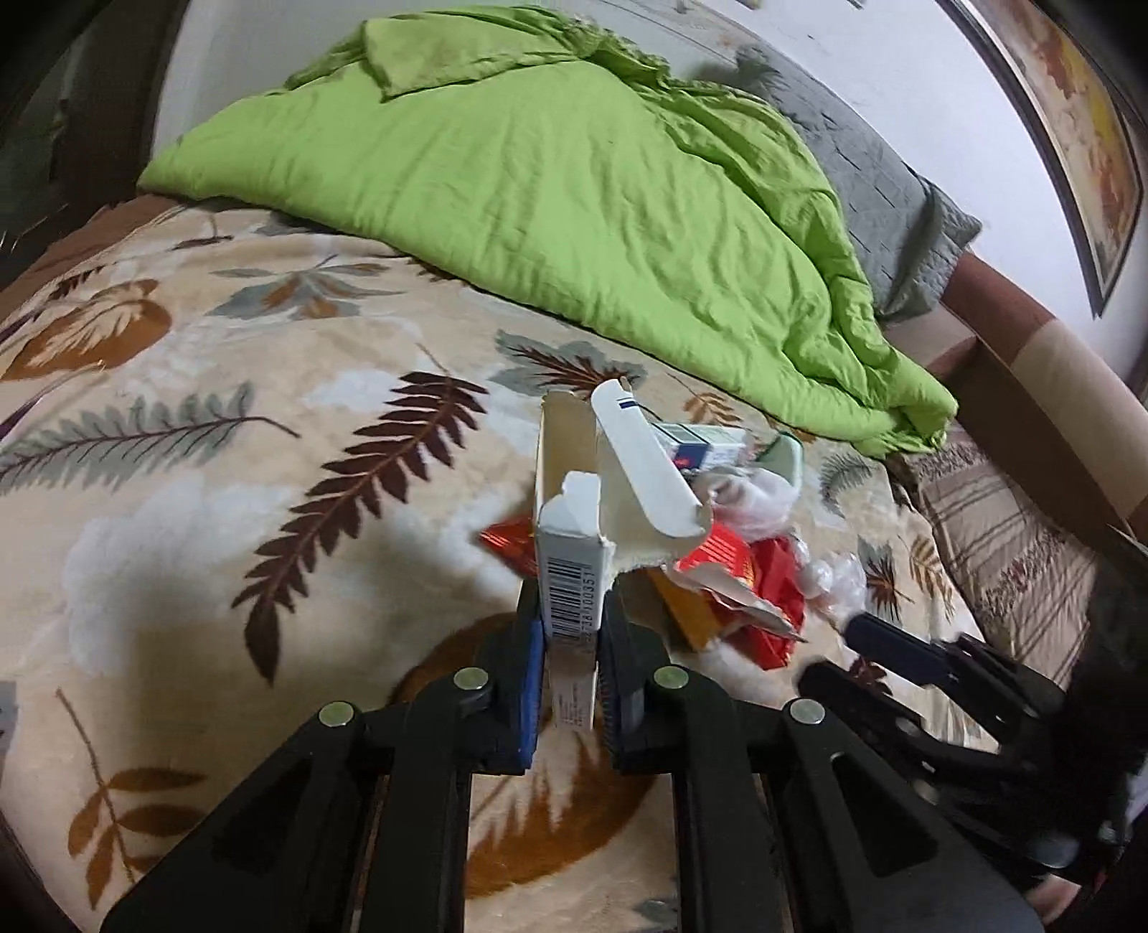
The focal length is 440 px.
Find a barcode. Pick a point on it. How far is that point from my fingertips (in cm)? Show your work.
Where the fingertips would meet: pixel (571, 593), depth ≈ 13.1 cm
Barcode: pixel (567, 581), depth ≈ 9.0 cm
Forward = object depth - fingertip depth = 9.0 - 13.1 = -4.1 cm
Right of the fingertips ≈ -0.1 cm
Down from the fingertips ≈ -1.3 cm
Distance = √(forward² + right² + down²) = √((-4.1)² + (-0.1)² + (-1.3)²) = 4.3 cm
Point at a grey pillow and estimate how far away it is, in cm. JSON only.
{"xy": [910, 235], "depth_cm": 64.2}
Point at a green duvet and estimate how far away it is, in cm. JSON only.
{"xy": [516, 147], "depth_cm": 38.6}
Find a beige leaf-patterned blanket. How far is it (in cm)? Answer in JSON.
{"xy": [249, 509], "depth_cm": 16.2}
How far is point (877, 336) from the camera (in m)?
0.571
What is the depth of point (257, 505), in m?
0.166
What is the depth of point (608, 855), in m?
0.128
